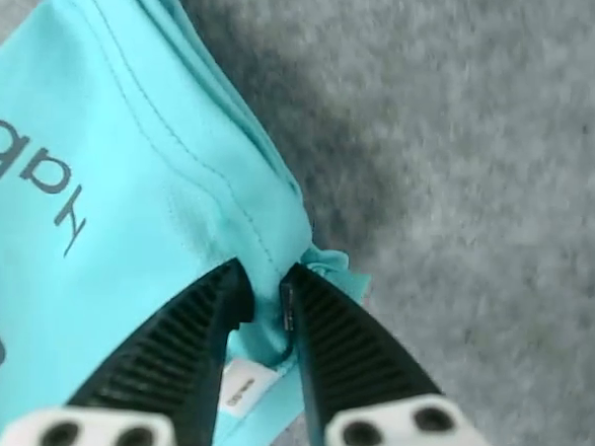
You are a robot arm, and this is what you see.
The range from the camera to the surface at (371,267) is 16 centimeters.
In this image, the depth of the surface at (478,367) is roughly 16 centimeters.
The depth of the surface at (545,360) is 16 centimeters.
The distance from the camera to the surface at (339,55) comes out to 14 centimeters.
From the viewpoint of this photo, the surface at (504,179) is 15 centimeters away.
